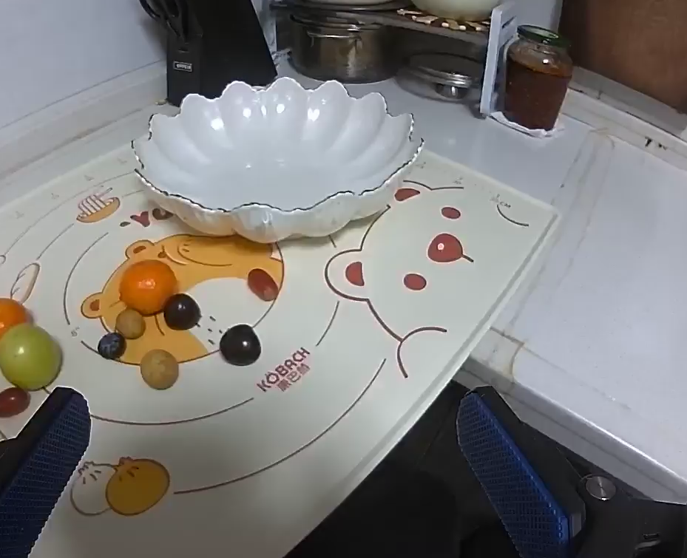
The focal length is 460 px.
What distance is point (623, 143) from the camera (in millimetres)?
639

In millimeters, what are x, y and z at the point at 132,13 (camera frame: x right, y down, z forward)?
(-302, -399, 544)

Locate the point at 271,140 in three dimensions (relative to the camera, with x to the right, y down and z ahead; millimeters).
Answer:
(-85, -167, 526)

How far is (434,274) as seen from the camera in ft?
1.284

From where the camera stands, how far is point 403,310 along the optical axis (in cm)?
36.0

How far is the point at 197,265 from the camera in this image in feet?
1.259

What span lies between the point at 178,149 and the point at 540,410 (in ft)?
1.435

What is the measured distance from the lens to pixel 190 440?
0.267 meters

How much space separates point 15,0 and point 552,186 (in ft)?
2.373

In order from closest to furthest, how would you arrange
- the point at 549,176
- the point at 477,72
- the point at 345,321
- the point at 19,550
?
the point at 19,550 < the point at 345,321 < the point at 549,176 < the point at 477,72

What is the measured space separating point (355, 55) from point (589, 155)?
40.0 cm

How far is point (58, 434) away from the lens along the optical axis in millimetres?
81

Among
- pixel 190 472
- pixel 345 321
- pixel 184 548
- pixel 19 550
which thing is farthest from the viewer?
pixel 345 321

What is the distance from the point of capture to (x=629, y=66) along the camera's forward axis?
0.563m

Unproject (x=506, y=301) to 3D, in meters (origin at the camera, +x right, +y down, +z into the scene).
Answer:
(0.138, 0.019, 0.368)

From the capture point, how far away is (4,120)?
46.2 cm

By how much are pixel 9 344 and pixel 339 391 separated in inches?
9.23

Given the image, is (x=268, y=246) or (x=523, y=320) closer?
(x=523, y=320)

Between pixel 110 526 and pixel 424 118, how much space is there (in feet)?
2.034

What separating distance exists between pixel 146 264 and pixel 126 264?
0.068 metres

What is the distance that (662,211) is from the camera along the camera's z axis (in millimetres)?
503

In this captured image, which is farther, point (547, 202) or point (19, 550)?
point (547, 202)
